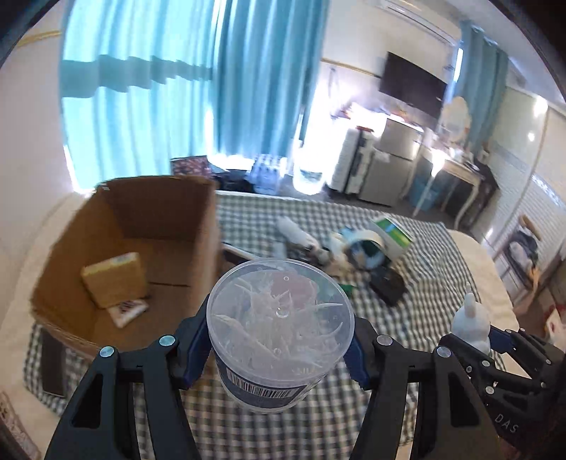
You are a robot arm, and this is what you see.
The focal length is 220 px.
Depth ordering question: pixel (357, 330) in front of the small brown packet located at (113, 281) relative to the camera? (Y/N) Y
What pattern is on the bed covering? Dark and light checks
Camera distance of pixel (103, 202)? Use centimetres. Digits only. 29.1
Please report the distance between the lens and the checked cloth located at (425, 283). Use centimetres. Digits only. 38.4
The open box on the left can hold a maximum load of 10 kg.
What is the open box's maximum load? The open box's maximum load is 10 kg.
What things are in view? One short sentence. There is an open box, a round clear-looking tub held by black grippers, a bed with assorted items, blue curtains, a wall-mounted screen and a white table.
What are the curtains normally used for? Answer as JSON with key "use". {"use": "covering a window to block light and give privacy"}
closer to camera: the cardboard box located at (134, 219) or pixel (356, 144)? cardboard box located at (134, 219)
